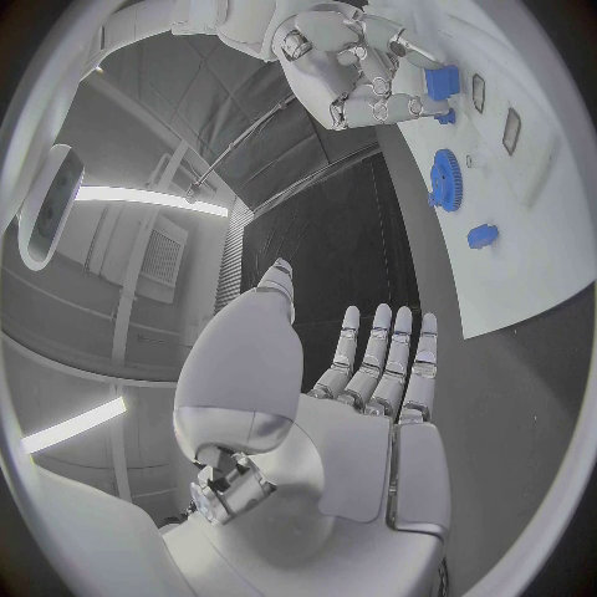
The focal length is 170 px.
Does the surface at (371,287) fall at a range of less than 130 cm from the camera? yes
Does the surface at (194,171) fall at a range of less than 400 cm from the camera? yes
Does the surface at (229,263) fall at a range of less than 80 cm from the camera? no
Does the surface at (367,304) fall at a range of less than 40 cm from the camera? no
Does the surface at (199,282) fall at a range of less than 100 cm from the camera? no
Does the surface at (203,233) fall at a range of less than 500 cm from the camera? yes
